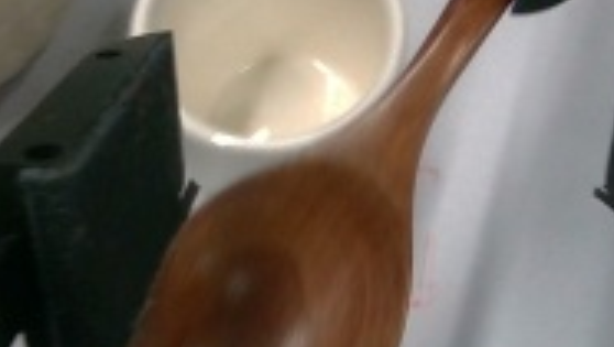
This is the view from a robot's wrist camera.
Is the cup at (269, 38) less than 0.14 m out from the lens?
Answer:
no
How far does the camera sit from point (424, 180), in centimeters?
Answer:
about 22.1 cm
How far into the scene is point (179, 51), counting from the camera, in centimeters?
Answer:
about 18.6 cm
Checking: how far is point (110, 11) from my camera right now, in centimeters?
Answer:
about 24.5 cm
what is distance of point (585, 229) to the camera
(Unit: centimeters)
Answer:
about 21.3 cm
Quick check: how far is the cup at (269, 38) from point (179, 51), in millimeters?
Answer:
about 37 mm
